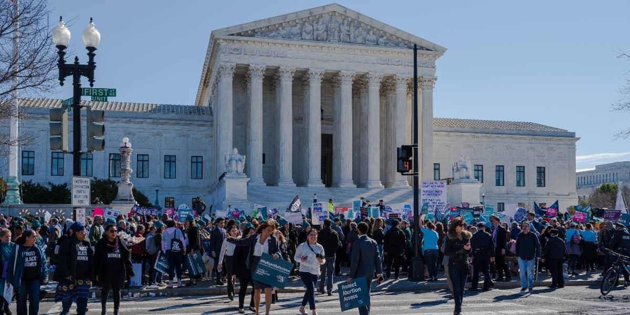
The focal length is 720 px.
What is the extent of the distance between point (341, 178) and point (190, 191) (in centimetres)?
1279

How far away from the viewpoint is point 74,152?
1472cm

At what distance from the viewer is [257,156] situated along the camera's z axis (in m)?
52.4

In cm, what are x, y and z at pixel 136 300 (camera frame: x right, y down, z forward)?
(-421, 337, 1703)

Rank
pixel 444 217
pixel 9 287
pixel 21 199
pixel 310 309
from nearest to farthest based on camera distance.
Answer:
pixel 9 287 → pixel 310 309 → pixel 444 217 → pixel 21 199

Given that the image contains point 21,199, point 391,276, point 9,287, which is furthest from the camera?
point 21,199

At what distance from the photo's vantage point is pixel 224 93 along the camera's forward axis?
51.7 meters

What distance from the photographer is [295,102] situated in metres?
58.7

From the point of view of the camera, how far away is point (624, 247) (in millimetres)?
19984

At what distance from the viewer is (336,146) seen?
2154 inches

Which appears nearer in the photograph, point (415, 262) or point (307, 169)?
point (415, 262)

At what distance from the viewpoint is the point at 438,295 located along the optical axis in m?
18.1

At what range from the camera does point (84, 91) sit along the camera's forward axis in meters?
15.4

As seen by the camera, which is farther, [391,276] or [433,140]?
[433,140]

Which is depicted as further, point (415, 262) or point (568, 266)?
point (568, 266)

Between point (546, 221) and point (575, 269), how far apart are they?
6.09 ft

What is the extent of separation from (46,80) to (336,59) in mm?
35423

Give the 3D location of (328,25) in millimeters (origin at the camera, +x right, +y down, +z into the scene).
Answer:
(1043, -9902, 54219)

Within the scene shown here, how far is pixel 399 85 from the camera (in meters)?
55.3

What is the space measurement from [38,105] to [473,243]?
155 ft

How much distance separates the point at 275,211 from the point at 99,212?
442 inches

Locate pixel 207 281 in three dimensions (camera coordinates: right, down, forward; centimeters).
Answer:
(-302, 350, 2036)

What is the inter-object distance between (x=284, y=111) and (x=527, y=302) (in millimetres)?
37774
